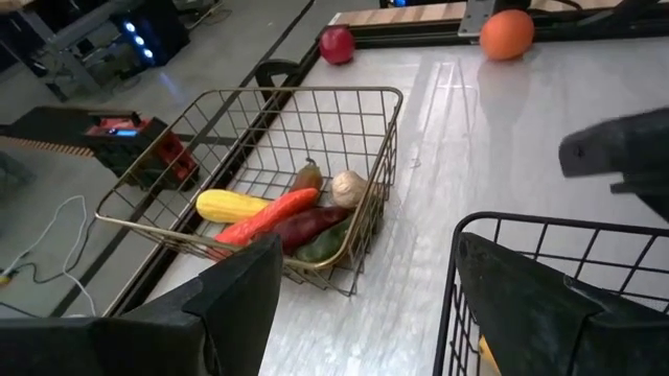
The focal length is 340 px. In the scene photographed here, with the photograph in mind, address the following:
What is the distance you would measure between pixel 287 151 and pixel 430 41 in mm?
356

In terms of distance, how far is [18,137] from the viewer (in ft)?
9.55

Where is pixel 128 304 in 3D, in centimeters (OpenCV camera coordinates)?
(-25.0, 13.5, 40.1)

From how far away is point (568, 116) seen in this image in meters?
0.45

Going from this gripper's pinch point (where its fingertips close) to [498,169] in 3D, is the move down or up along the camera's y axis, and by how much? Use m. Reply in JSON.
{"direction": "up", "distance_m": 0.046}

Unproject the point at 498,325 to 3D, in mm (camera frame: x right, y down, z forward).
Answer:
(39, 33, 82)

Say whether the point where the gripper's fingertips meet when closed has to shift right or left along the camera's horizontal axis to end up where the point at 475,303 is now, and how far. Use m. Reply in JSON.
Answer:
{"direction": "right", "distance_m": 0.028}

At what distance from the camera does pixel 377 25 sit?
73.5 cm

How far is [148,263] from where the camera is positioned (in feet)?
1.41

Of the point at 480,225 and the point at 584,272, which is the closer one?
the point at 584,272

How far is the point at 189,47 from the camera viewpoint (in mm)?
3386

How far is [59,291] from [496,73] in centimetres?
206.0

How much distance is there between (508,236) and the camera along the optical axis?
1.165 feet

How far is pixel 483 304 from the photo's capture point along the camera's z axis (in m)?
0.09

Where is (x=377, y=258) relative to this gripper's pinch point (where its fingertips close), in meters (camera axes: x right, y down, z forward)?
(0.034, 0.056, 0.265)

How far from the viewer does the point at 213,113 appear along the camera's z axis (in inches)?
98.18

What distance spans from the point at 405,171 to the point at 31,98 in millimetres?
4365

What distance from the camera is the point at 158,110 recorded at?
2.65 m

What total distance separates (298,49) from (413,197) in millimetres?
2649

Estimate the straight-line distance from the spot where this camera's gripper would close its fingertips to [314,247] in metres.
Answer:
0.24

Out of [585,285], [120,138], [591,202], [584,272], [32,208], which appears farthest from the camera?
[32,208]

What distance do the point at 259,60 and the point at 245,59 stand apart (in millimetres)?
172

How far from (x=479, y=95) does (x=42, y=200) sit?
273.8 centimetres

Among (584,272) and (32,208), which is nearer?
(584,272)

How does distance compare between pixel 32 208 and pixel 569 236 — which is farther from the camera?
pixel 32 208

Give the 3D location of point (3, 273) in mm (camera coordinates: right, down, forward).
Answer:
(-1776, 436, 1785)

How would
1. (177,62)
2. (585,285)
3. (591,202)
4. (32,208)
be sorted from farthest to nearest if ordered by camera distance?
1. (177,62)
2. (32,208)
3. (591,202)
4. (585,285)
